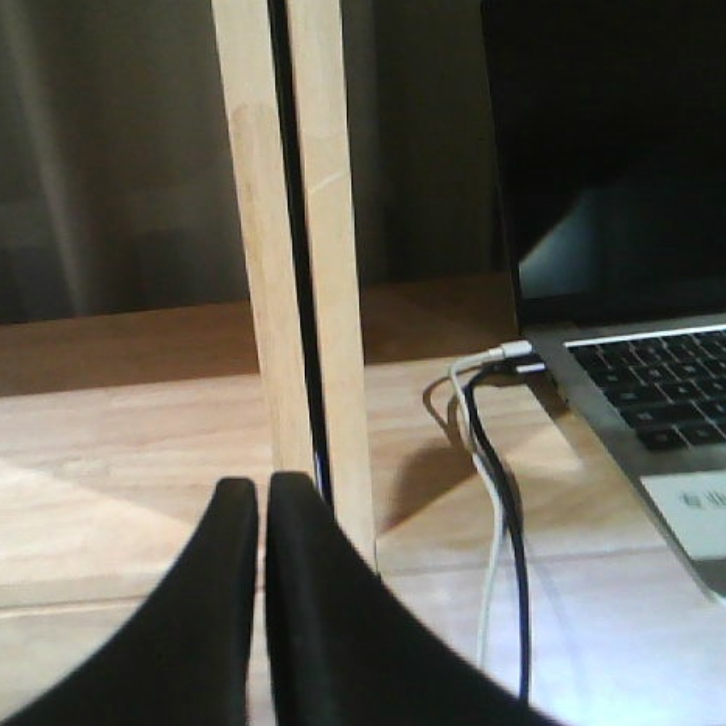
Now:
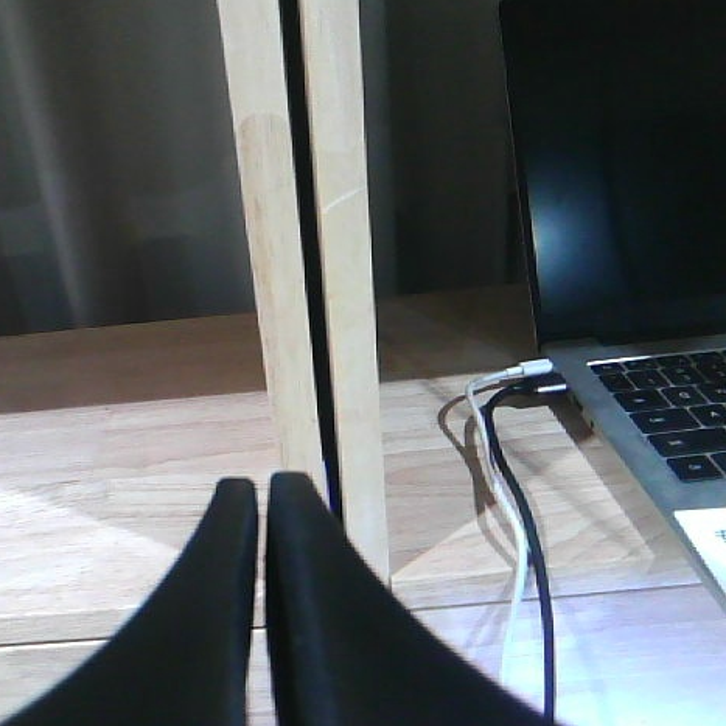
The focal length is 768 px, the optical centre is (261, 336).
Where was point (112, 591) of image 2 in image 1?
[113, 557]
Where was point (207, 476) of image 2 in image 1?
[204, 452]
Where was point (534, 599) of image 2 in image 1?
[510, 564]
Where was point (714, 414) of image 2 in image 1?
[682, 390]
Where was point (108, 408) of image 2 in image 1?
[107, 391]
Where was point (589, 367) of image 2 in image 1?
[566, 348]
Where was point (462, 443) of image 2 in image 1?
[445, 420]
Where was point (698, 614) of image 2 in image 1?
[665, 576]
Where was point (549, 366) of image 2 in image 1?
[528, 347]
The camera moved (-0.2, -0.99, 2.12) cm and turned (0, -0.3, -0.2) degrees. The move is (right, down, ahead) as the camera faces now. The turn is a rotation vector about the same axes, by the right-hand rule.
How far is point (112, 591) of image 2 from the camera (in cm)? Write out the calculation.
Match in image 1: (113, 557)
Lens distortion: small
Without the rotation = (113, 557) rotated by (0, 0.3, 0.2) degrees = (116, 556)
Parallax in y = 556 − 591 = -35 px
Pixels from centre = 556 − 336 = 220 px
Depth = (focal length × move down − pixels from centre × move ahead) / parallax = (768 × (-0.99) − 220 × 2.12) / (-35) = (-760.32 − 466.4) / (-35) = -1226.72 / (-35) = 35.0 cm
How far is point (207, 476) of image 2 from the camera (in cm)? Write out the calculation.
Match in image 1: (204, 452)
Lens distortion: small
Without the rotation = (204, 452) rotated by (0, 0.3, 0.2) degrees = (208, 452)
Parallax in y = 452 − 476 = -24 px
Pixels from centre = 452 − 336 = 116 px
Depth = (focal length × move down − pixels from centre × move ahead) / parallax = (768 × (-0.99) − 116 × 2.12) / (-24) = (-760.32 − 245.92) / (-24) = -1006.24 / (-24) = 41.9 cm
